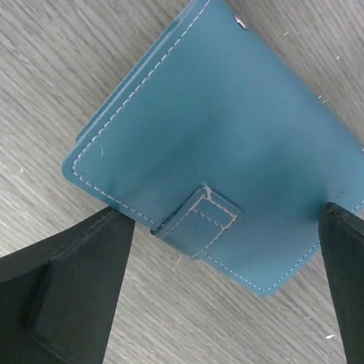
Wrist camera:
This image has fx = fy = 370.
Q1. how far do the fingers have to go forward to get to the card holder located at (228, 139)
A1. The card holder located at (228, 139): 0.6 centimetres.

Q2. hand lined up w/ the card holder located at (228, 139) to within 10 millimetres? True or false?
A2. False.

